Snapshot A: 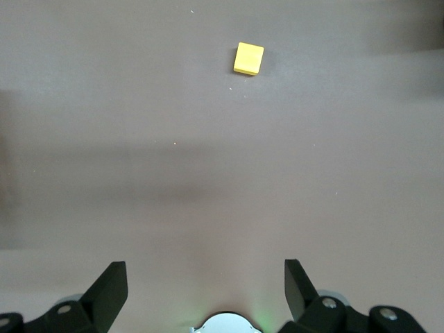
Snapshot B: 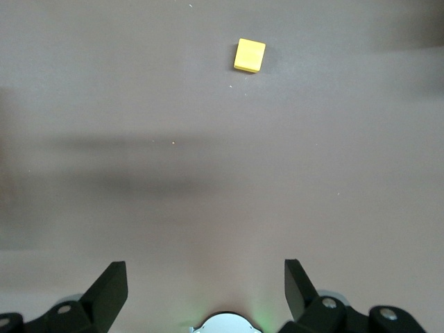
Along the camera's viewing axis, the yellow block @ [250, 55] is 0.508 metres out.
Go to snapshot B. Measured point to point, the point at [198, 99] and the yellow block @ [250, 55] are 0.136 metres apart.
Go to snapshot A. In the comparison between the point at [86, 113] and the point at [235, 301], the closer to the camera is the point at [86, 113].
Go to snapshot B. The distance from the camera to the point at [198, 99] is 0.563 metres.
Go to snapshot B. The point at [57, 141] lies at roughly 0.590 metres from the camera.
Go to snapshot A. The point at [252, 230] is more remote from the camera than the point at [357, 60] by 0.093 metres.
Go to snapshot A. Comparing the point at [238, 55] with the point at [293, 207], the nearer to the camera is the point at [238, 55].
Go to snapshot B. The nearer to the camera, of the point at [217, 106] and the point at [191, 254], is the point at [217, 106].
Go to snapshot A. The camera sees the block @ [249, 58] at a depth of 0.529 metres.
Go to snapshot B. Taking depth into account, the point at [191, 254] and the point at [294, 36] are 0.539 metres apart.
